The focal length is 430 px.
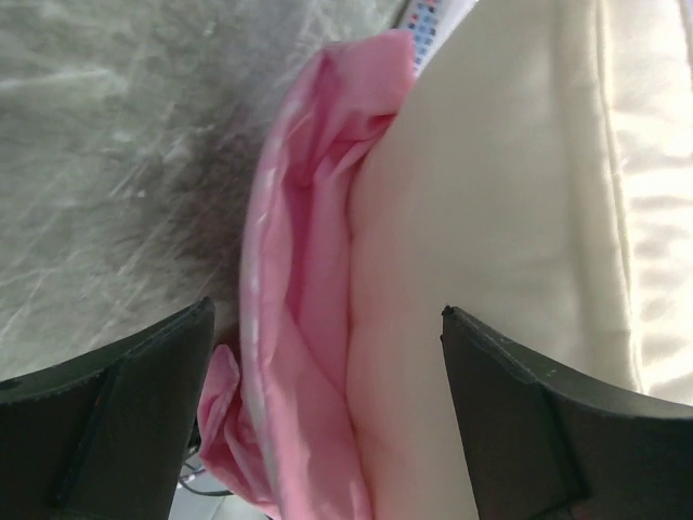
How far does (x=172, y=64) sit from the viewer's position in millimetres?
234

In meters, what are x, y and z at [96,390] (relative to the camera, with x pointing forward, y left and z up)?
(0.080, 0.047, -0.024)

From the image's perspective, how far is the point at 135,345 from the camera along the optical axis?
101 millimetres

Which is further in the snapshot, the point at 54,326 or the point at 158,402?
the point at 54,326

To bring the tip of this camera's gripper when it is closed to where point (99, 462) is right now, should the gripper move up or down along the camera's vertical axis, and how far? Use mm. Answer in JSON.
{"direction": "down", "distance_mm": 21}

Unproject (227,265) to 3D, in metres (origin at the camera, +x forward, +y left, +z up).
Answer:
(0.411, 0.113, -0.003)

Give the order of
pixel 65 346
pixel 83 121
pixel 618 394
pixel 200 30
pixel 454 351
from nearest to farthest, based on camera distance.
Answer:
pixel 618 394, pixel 454 351, pixel 83 121, pixel 200 30, pixel 65 346

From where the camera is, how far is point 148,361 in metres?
0.100

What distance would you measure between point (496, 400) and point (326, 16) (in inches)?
13.42

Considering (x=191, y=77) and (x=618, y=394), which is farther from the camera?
(x=191, y=77)

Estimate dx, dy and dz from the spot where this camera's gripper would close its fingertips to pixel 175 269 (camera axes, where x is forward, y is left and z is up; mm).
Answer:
(189, 129, 13)

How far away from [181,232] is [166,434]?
9.16 inches

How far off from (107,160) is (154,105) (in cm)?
4.1

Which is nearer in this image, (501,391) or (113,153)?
(501,391)

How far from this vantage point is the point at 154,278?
31.9 centimetres

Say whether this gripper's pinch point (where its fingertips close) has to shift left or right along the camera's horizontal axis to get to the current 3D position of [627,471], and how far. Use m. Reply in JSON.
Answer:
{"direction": "right", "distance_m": 0.043}

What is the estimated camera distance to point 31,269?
222mm

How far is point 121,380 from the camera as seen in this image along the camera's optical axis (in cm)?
8.8

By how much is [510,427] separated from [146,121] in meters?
0.239

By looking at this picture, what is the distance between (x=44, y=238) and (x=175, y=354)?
0.157 meters

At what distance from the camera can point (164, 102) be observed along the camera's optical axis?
242mm

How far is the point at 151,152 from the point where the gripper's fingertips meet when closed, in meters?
0.173

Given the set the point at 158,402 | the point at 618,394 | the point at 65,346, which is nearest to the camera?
the point at 618,394

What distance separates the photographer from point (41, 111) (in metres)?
0.185

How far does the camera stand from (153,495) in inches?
4.09

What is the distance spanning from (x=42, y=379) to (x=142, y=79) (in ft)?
0.633

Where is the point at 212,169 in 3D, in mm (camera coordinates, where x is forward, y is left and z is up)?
(314, 98, 69)
